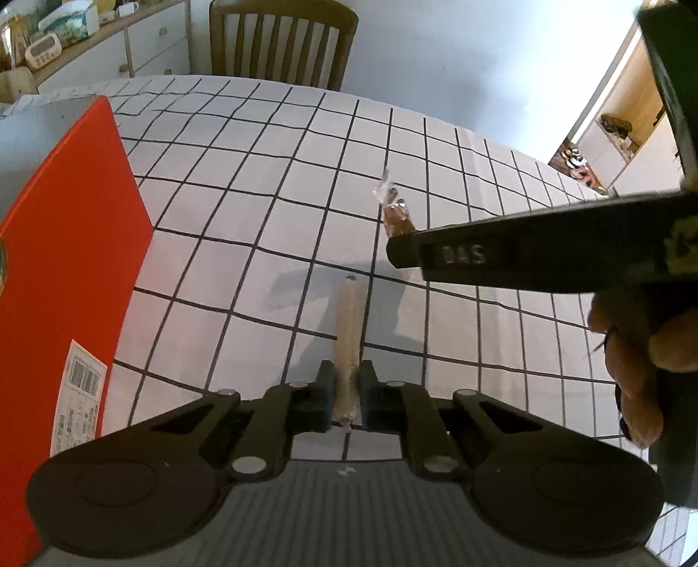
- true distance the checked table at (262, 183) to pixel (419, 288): 13 cm
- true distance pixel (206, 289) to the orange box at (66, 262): 9 cm
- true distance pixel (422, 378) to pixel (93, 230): 18 cm
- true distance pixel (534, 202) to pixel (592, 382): 18 cm
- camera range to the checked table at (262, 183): 22 cm
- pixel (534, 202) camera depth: 28 cm
